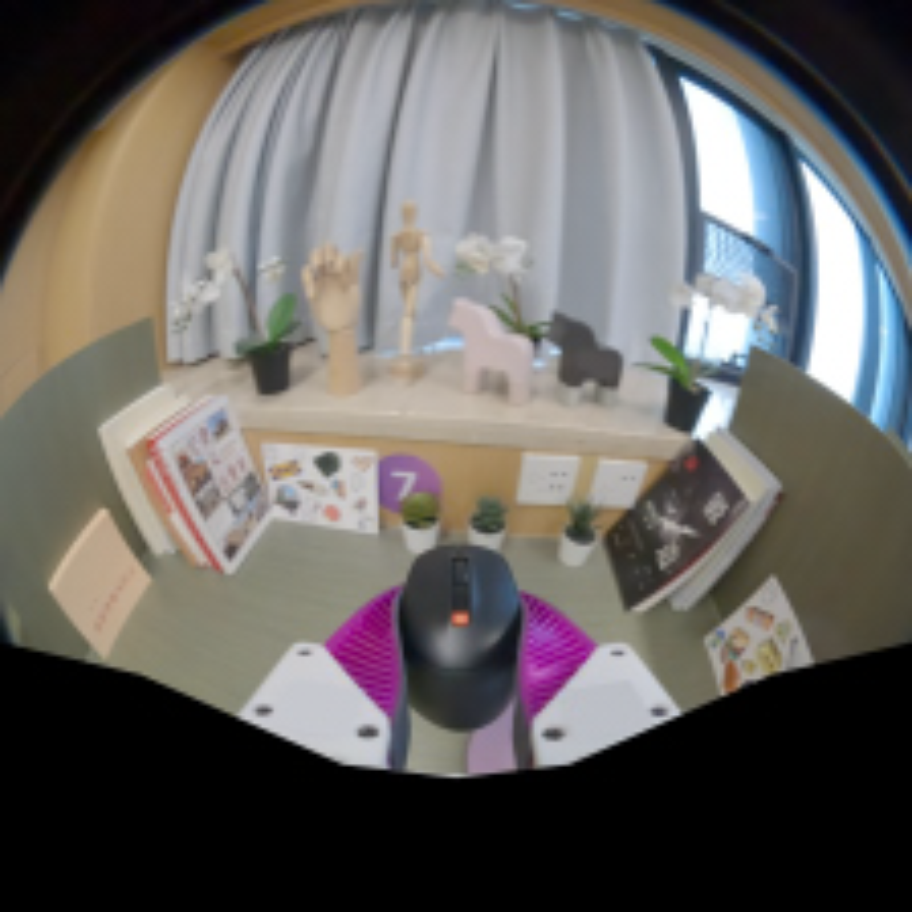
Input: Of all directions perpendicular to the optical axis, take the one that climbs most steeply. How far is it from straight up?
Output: About 30°
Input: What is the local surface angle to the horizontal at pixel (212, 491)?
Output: About 78°
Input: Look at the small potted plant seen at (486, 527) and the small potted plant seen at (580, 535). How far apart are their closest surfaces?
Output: About 9 cm
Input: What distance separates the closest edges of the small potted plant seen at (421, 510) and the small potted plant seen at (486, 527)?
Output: About 5 cm
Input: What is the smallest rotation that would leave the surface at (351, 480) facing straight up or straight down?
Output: About 80°
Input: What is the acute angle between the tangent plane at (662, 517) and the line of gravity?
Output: About 27°
